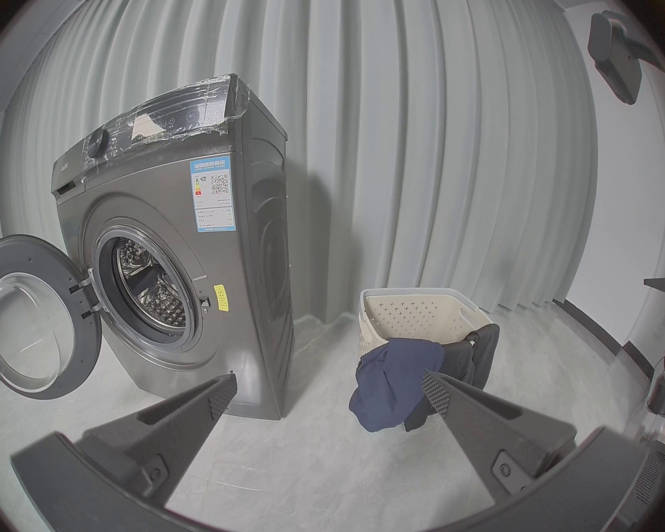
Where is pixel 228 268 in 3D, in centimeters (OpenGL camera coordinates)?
(-17.4, -0.4, -31.0)

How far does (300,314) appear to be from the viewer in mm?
1035

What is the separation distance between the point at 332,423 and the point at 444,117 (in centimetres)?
126.9

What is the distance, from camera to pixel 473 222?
0.914 metres

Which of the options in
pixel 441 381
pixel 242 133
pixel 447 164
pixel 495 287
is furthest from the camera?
pixel 495 287

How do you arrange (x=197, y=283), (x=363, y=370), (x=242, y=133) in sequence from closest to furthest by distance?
(x=242, y=133) → (x=197, y=283) → (x=363, y=370)

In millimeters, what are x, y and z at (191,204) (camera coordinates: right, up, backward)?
(-221, 100, -265)

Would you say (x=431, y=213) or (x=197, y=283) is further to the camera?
(x=431, y=213)

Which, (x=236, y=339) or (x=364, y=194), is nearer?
(x=236, y=339)

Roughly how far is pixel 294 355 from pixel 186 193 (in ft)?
2.483

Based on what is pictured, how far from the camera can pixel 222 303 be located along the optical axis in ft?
1.098

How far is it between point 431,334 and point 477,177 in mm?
808

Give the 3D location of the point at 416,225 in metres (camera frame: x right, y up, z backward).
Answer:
(0.380, 0.188, -0.864)

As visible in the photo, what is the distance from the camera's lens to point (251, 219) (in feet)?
1.075

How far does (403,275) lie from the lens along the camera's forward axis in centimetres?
97.1

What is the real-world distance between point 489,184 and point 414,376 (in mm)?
983

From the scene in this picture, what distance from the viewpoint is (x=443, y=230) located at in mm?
909

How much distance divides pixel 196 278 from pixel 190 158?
0.687 ft

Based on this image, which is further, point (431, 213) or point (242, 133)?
point (431, 213)

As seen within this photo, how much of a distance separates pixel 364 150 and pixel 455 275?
2.720 ft

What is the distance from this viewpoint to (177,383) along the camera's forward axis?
445 mm

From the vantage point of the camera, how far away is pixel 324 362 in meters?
0.788

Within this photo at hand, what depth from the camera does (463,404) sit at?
0.062 m
